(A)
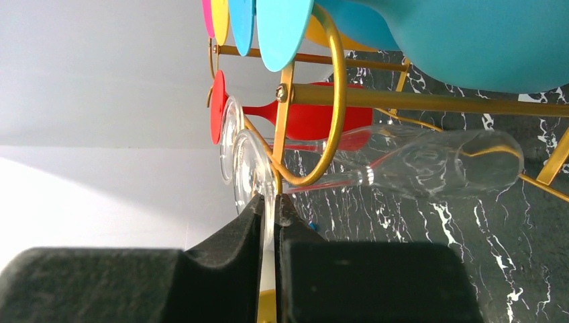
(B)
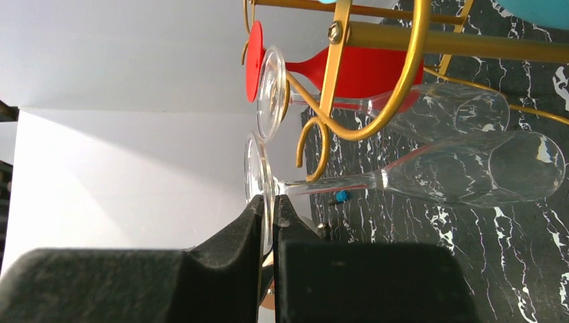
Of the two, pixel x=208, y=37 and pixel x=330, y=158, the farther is pixel x=330, y=158.
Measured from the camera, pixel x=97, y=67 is seventy-seven centimetres away.
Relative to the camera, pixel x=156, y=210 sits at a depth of ninety-six centimetres.
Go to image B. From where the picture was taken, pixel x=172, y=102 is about ninety-eight centimetres away.
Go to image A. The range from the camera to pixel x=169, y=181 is one hundred three centimetres.
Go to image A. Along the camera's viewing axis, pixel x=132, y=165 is one hundred centimetres out.
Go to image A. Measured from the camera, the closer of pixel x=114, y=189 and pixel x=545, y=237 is pixel x=545, y=237.
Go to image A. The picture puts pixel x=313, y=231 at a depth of nine centimetres.
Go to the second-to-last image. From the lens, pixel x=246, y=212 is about eleven centimetres away.
